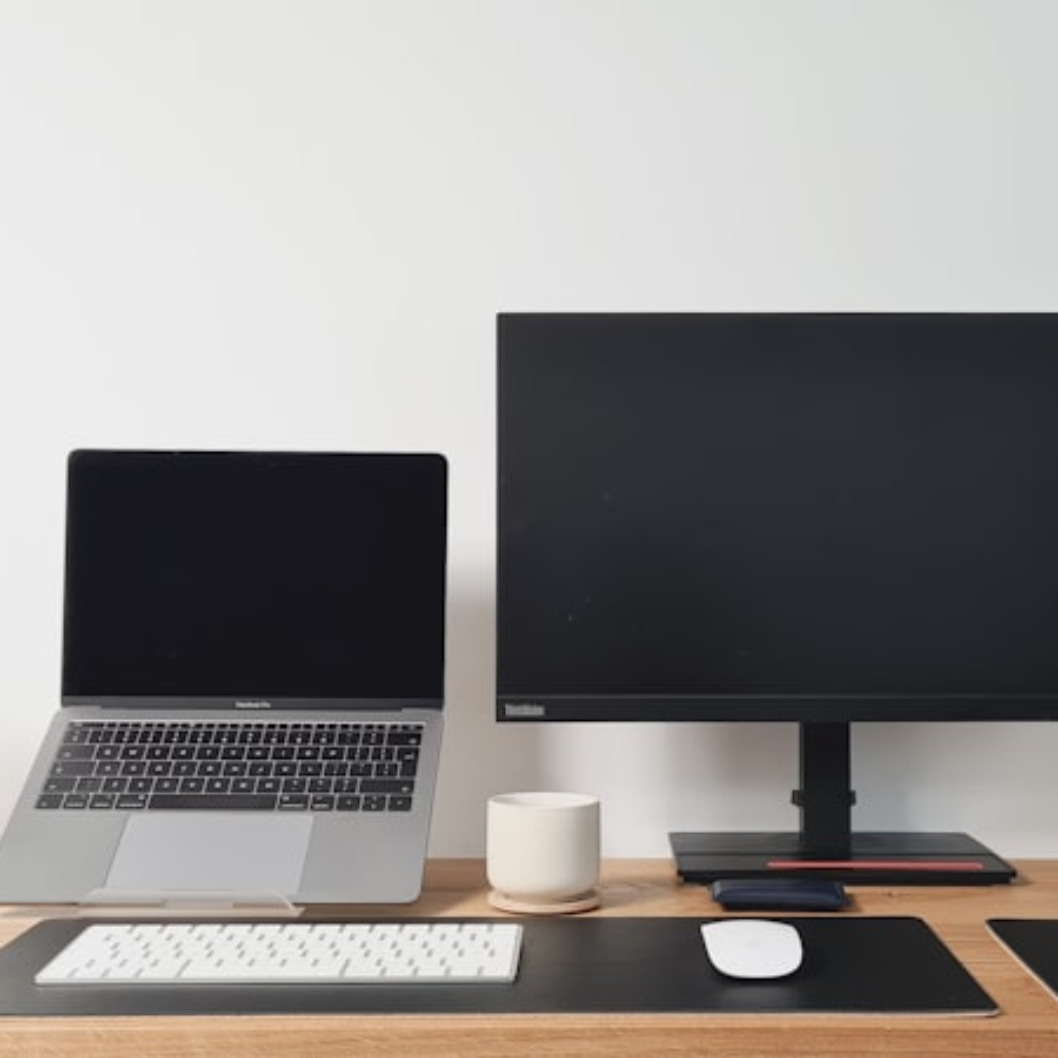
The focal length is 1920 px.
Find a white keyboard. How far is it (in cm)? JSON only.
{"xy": [283, 955], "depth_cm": 113.4}
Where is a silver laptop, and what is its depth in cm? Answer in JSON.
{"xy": [240, 685], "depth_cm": 140.5}
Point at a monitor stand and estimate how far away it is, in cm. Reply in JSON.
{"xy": [835, 835], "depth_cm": 141.5}
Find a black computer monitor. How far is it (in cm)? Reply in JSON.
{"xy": [835, 539], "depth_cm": 139.0}
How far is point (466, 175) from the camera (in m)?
1.521
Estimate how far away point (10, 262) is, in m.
1.515
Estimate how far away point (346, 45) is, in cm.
152.1
